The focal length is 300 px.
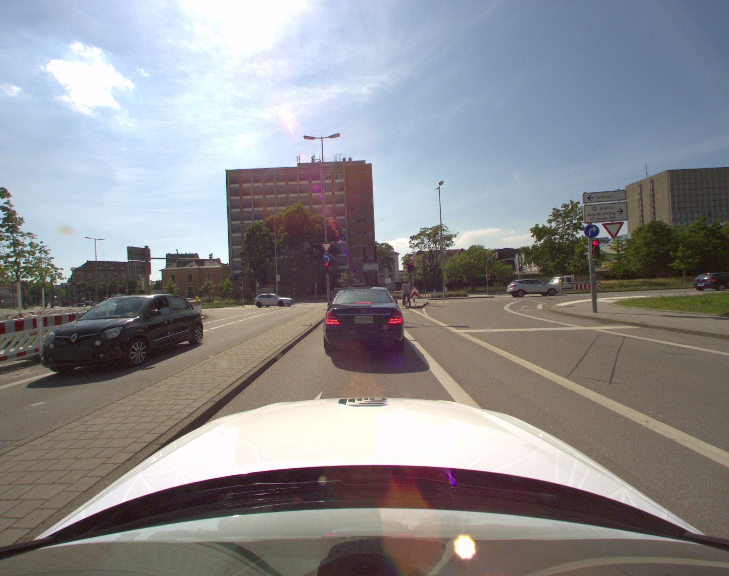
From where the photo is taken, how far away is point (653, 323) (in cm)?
966

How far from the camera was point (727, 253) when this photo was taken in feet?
177

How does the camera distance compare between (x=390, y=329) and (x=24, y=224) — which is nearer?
(x=390, y=329)

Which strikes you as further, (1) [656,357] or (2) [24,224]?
(2) [24,224]

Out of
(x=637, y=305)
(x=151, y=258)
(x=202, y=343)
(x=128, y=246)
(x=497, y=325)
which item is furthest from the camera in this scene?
(x=151, y=258)

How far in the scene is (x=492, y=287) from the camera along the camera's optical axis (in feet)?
175

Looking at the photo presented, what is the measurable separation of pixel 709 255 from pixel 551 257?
32.8 meters

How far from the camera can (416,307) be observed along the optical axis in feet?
65.5

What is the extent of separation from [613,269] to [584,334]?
7079cm

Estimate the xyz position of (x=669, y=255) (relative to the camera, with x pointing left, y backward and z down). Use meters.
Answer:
(-52.15, -52.02, -5.54)

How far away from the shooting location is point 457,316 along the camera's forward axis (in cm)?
1426

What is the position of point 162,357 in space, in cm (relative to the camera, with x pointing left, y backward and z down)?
(483, -698, 163)

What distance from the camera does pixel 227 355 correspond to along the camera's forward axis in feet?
20.3

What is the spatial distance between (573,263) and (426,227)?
37599 mm

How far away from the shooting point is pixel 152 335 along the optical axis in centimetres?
679

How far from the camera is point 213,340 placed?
30.1 ft

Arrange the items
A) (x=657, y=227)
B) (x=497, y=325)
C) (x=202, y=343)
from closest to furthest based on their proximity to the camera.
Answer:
(x=202, y=343) → (x=497, y=325) → (x=657, y=227)

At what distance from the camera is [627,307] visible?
555 inches

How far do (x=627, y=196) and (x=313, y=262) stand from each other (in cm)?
6244

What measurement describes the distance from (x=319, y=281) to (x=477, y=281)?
30.0 m

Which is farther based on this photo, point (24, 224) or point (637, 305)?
point (637, 305)

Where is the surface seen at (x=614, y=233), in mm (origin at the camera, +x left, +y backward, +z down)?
(-10661, -12912, -2317)

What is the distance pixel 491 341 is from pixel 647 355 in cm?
296
